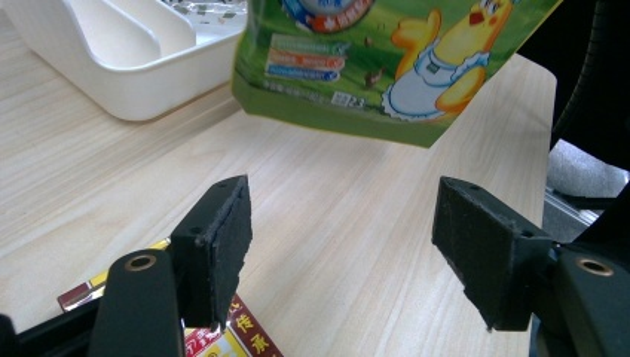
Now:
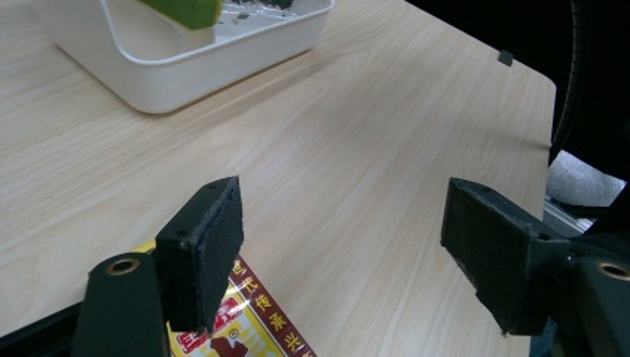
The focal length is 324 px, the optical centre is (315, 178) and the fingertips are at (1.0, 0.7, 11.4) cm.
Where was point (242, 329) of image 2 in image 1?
[222, 353]
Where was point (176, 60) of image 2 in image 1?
[153, 65]
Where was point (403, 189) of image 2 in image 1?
[397, 192]
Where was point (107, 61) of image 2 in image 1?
[84, 68]
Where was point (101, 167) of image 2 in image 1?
[79, 179]
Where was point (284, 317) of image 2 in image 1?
[267, 338]
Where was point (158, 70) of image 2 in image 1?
[135, 76]
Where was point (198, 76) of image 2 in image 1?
[179, 81]
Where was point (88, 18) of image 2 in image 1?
[57, 24]
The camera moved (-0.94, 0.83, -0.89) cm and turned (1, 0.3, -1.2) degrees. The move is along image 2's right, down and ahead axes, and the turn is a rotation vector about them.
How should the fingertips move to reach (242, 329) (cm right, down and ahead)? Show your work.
In image 1: (222, 353)
Lens distortion: small
With the camera's turn undone = (222, 353) rotated by (-1, -0.3, 1.2) degrees = (216, 359)
Parallax in y = 359 − 329 = 30 px
Pixels from centre = 359 − 178 = 181 px
Depth = (focal length × move down − pixels from centre × move ahead) ÷ parallax = (324 × 0.83 − 181 × (-0.89)) ÷ 30 = (268.92 − (-161.09)) ÷ 30 = 430.01 ÷ 30 = 14.3 cm
Right of the camera = (x − centre x) × depth ÷ focal length = (242 − 315) × 14.3 ÷ 324 = -3.2 cm
Down from the camera = (y − centre y) × depth ÷ focal length = (329 − 178) × 14.3 ÷ 324 = 6.7 cm
Offset = (right, down, depth) − fingertips = (-3.2, 6.7, 14.3) − (1.0, 0.7, 11.4) = (-4.2, 6.0, 2.9) cm
Between the fingers? no
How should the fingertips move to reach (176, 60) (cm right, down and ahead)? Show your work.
In image 1: (153, 65)
Lens distortion: small
With the camera's turn undone = (153, 65) rotated by (-1, -0.3, 1.2) degrees = (154, 68)
Parallax in x = 154 − 176 = -22 px
Pixels from centre = 154 − 315 = -161 px
Depth = (focal length × move right − pixels from centre × move ahead) ÷ parallax = (324 × (-0.94) − (-161) × (-0.89)) ÷ (-22) = (-304.56 − 143.29) ÷ (-22) = -447.85 ÷ (-22) = 20.4 cm
Right of the camera = (x − centre x) × depth ÷ focal length = (176 − 315) × 20.4 ÷ 324 = -8.8 cm
Down from the camera = (y − centre y) × depth ÷ focal length = (60 − 178) × 20.4 ÷ 324 = -7.4 cm
Offset = (right, down, depth) − fingertips = (-8.8, -7.4, 20.4) − (1.0, 0.7, 11.4) = (-9.8, -8.1, 9.0) cm
Between the fingers? no
